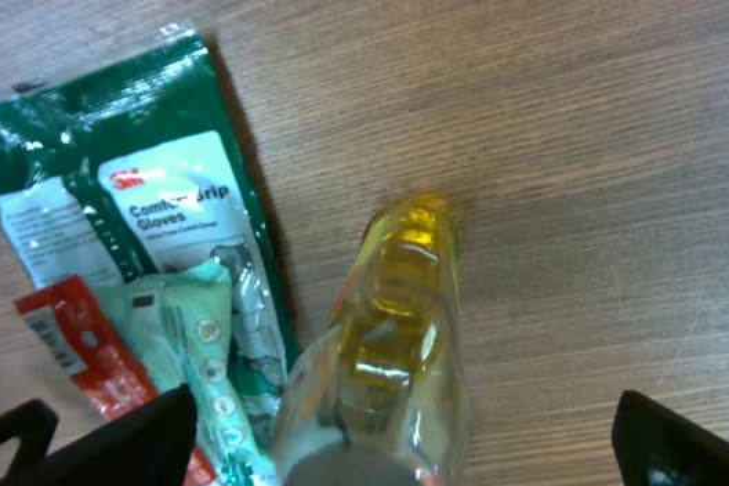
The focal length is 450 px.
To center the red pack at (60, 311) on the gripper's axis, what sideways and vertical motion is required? Left: 14.9 cm, down: 3.3 cm.
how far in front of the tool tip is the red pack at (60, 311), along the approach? 9.0 cm.
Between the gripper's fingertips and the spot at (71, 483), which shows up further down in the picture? The spot at (71, 483).
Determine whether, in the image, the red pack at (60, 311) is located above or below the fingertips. Above.
